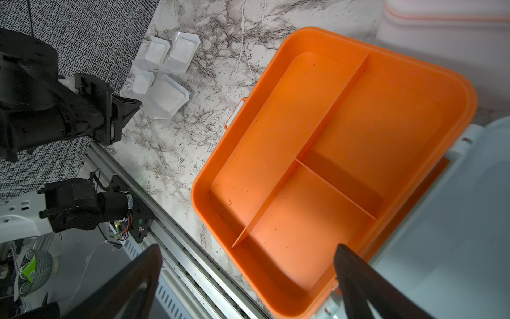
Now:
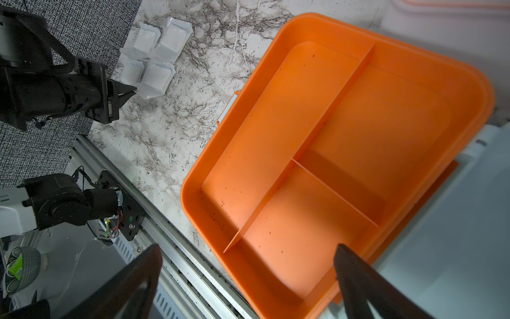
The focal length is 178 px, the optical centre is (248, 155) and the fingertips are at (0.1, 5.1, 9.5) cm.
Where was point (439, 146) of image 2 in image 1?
[431, 145]
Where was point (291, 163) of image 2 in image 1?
[294, 163]
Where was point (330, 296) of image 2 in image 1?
[332, 285]
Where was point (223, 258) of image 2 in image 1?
[232, 253]
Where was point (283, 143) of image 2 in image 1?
[286, 144]
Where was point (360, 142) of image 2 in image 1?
[358, 142]
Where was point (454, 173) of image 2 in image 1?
[445, 169]
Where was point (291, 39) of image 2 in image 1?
[293, 51]
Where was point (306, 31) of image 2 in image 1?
[307, 43]
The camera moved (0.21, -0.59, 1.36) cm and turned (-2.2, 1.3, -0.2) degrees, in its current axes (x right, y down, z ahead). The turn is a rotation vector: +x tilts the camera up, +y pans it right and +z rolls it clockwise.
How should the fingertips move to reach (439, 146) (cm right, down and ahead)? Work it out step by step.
Match in image 1: (431, 145)
Lens distortion: small
With the camera's turn undone = (431, 145) rotated by (2.2, -1.3, 0.2) degrees = (423, 139)
Shift in x = 423 − 439 = -16 px
Pixels from centre = 423 − 248 = 175 px
Depth = (focal length × move right − pixels from centre × move ahead) / shift = (178 × 0.21 − 175 × 1.36) / (-16) = (37.38 − 238) / (-16) = -200.62 / (-16) = 12.5 cm
Right of the camera ≈ 13.5 cm
Down from the camera ≈ -0.5 cm
From the fingertips = (right, down, depth) − fingertips = (13.5, -0.5, 12.5) − (0.1, 5.1, 9.5) = (13.4, -5.6, 3.0) cm
Between the fingers? no
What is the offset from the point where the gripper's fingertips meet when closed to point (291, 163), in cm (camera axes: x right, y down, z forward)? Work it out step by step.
Match in image 1: (294, 163)
Lens distortion: small
With the camera's turn undone = (294, 163) rotated by (2.2, -1.3, 0.2) degrees = (290, 156)
Shift in y = 156 − 163 = -7 px, too small to triangulate
Depth ≈ 16.4 cm
Right of the camera = (x − centre x) × depth / focal length = (291 − 248) × 16.4 / 178 = 4.0 cm
Down from the camera = (y − centre y) × depth / focal length = (163 − 155) × 16.4 / 178 = 0.7 cm
From the fingertips = (right, down, depth) − fingertips = (4.0, 0.7, 16.4) − (0.1, 5.1, 9.5) = (3.9, -4.4, 6.9) cm
Between the fingers? no
